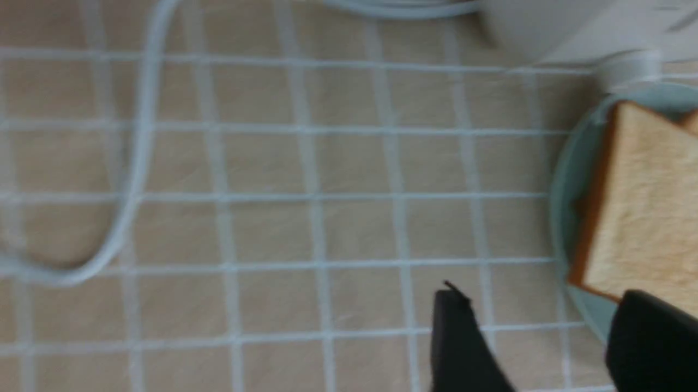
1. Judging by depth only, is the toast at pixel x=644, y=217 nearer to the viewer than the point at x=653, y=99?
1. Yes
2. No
1. Yes
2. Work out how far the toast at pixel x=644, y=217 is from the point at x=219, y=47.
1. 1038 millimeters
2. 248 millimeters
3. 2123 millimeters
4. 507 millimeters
2. 248 millimeters
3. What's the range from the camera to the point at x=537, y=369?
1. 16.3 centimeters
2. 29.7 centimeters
2. 29.7 centimeters
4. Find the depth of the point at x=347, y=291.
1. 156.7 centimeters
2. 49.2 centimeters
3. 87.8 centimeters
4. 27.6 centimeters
4. 27.6 centimeters
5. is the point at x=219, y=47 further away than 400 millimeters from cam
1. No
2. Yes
1. No
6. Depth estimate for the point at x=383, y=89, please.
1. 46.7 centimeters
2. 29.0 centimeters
2. 29.0 centimeters
